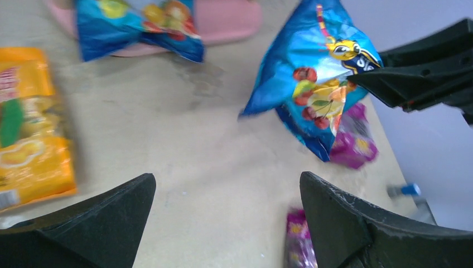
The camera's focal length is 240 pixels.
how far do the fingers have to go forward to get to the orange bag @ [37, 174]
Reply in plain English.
In the pointing direction, the distance still to close between the jaws and the orange bag @ [37, 174] is 46 mm.

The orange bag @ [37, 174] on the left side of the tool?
Yep

